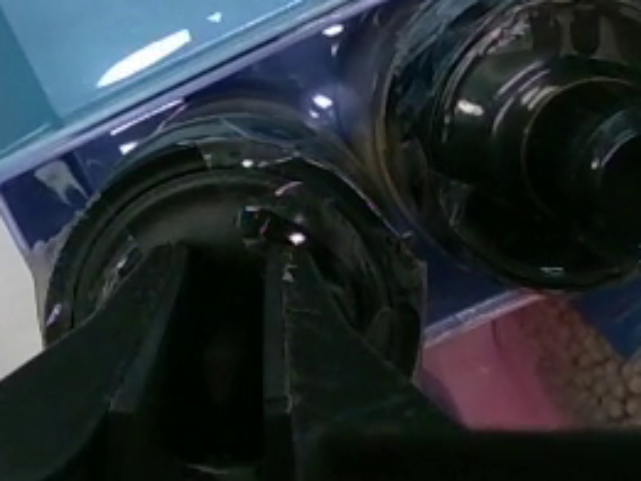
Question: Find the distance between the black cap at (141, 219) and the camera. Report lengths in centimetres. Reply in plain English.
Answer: The range from the camera to the black cap at (141, 219) is 15.0 centimeters.

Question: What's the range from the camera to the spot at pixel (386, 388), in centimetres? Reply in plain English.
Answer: The spot at pixel (386, 388) appears at a camera distance of 9.1 centimeters.

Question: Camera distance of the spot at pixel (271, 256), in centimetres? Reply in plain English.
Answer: The distance from the camera to the spot at pixel (271, 256) comes out to 13.7 centimeters.

